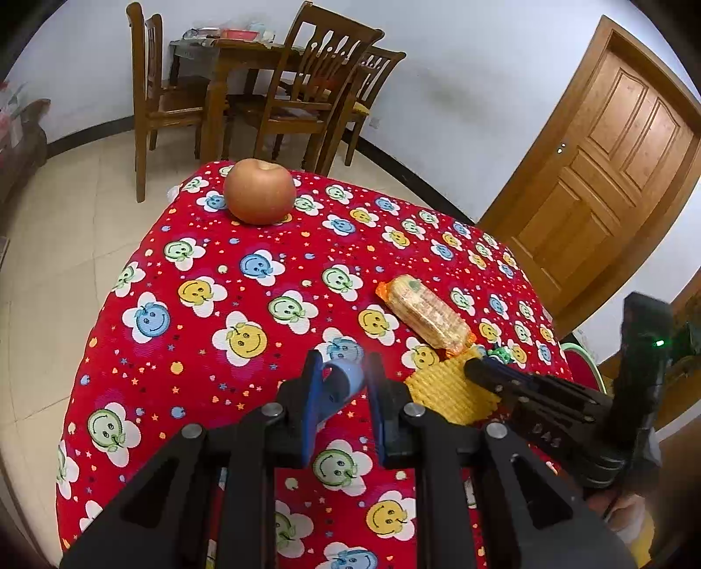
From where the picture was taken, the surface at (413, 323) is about 23 cm away.
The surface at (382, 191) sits 170 cm from the camera.
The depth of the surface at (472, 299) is 30 cm.
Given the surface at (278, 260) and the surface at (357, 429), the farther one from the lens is the surface at (278, 260).
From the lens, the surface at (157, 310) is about 16 cm away.
